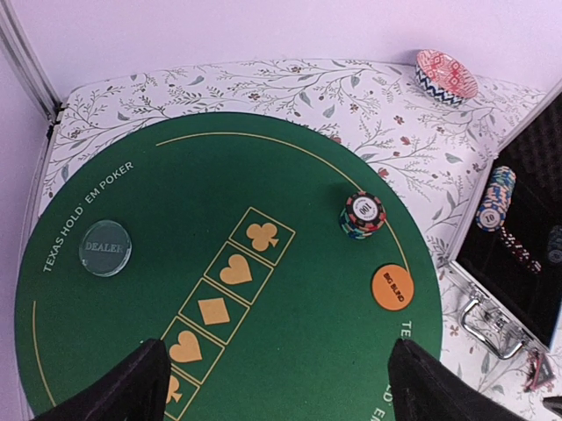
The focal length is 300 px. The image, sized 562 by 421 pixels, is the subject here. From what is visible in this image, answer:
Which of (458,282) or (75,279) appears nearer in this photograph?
(75,279)

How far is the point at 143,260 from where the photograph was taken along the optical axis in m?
0.280

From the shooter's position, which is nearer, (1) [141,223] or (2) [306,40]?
(1) [141,223]

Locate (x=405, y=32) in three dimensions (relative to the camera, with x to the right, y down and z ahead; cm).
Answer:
(21.1, -29.2, 41.0)

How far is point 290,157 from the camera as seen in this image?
351 millimetres

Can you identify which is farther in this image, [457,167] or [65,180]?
[457,167]

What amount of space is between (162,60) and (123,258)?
301 mm

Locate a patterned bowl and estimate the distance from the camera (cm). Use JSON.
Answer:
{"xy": [447, 76], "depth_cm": 43.8}

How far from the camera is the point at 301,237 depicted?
0.307 m

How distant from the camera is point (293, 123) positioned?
1.236 ft

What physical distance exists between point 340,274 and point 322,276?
0.019 m

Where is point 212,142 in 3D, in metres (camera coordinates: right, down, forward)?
(-0.080, -0.078, 0.351)

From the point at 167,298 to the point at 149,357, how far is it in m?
0.202

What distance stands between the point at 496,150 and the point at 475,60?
0.261m

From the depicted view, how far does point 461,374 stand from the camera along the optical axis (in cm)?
25.3

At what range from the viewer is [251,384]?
239 mm

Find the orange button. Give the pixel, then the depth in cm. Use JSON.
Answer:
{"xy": [392, 286], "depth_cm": 28.8}

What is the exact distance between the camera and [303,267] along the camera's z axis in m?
0.293

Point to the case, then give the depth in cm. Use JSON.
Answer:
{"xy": [493, 200], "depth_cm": 31.1}

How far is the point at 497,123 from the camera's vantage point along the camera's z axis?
444 millimetres

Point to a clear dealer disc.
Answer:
[106,248]
